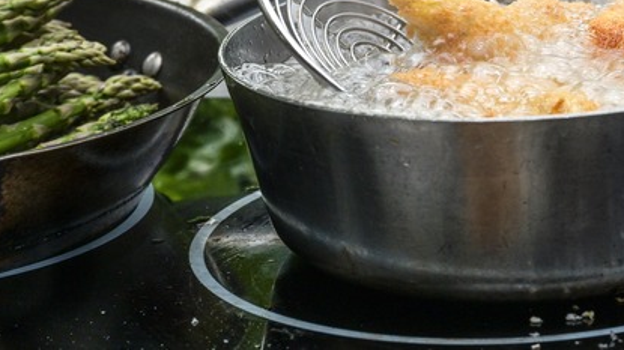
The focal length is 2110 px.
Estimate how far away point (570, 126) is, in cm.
74.1
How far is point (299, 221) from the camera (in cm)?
78.3
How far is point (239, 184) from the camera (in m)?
0.891
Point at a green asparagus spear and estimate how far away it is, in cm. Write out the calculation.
Location: (104, 123)
Endpoints: (41, 146), (157, 104)
Apparent size = √((157 - 41)² + (146 - 104)²) = 123 px
Real size ≈ 5.0 cm
Depth = focal length × real size / apparent size = 2110 × 5.0 / 123 = 85.8 cm
